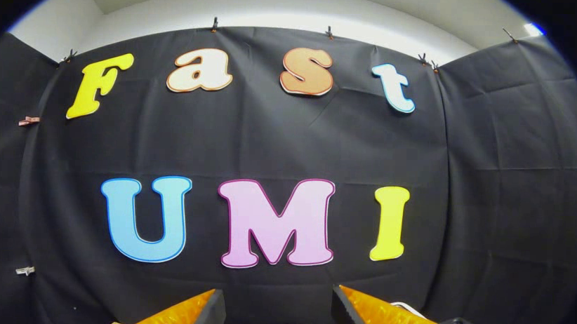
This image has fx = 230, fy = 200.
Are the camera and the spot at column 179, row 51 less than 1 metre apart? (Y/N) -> Y
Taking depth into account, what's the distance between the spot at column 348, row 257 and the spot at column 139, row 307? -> 0.722 metres
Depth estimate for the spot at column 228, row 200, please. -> 0.624 metres
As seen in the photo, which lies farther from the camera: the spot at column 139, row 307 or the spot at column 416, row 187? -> The spot at column 416, row 187
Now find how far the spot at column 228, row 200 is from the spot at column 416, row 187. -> 0.645 metres
